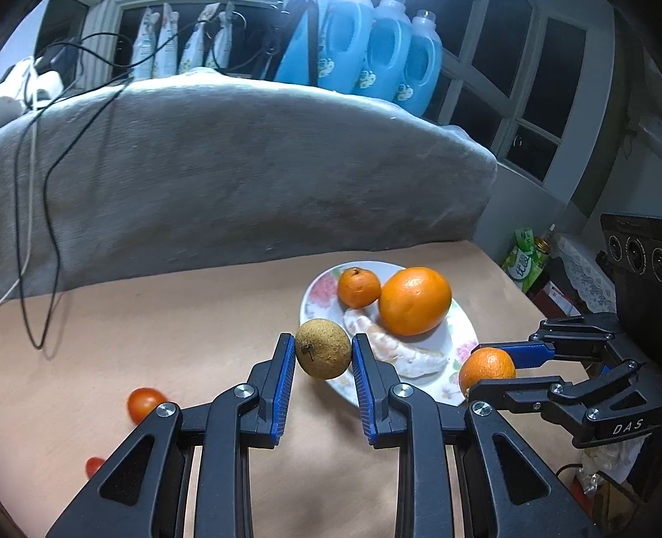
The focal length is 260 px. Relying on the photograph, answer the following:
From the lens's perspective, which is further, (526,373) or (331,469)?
(526,373)

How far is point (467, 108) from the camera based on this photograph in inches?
47.45

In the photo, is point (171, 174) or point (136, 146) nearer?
point (136, 146)

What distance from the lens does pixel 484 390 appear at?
0.107m

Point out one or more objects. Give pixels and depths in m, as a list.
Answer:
- brown fruit [323, 348]: 0.110 m
- tomato [144, 405]: 0.121 m
- grey blanket [243, 170]: 0.209 m

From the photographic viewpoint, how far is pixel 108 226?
0.172 m

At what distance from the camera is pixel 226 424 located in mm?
61

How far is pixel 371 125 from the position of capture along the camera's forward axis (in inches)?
9.15

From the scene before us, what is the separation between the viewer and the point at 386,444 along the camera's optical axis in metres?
0.067

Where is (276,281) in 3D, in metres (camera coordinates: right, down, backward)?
(-0.058, 0.013, -0.274)

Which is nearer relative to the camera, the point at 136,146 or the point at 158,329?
the point at 136,146

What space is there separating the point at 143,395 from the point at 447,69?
1.562 metres

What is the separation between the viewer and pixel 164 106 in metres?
0.138

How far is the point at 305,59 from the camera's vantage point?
0.354 meters

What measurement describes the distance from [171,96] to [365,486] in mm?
318

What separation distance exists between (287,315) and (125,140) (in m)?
0.214

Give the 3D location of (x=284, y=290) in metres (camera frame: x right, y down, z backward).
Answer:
(-0.048, 0.022, -0.268)

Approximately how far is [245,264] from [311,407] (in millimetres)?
170
